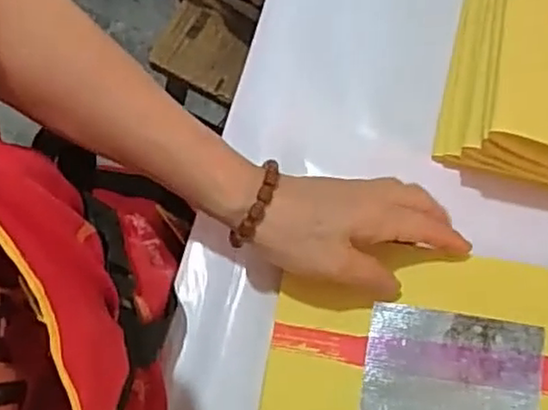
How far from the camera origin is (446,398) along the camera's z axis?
0.408 m

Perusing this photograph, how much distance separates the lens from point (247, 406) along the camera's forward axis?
1.375ft

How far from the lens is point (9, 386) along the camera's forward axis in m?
0.209

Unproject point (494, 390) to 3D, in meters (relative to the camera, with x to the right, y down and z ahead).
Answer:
(0.134, 0.113, 0.410)

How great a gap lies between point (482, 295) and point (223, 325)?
16.3 cm

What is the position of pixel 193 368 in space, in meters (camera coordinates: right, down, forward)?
(-0.051, 0.104, 0.427)

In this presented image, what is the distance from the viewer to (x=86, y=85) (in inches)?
13.15

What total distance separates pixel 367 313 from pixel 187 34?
60.4 cm

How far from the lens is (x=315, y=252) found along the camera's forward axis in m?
0.360

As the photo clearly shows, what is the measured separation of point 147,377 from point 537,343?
23.6 cm

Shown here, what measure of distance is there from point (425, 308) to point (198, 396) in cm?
15.1

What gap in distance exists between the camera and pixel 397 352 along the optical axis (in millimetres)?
413

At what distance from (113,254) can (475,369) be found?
22.7 cm

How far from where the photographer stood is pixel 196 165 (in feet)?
1.158

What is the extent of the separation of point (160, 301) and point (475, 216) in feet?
0.701

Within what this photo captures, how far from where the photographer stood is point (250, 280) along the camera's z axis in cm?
43.4

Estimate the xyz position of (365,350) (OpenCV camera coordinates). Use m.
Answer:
(0.056, 0.089, 0.413)

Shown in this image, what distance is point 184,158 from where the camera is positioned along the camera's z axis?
35.2cm
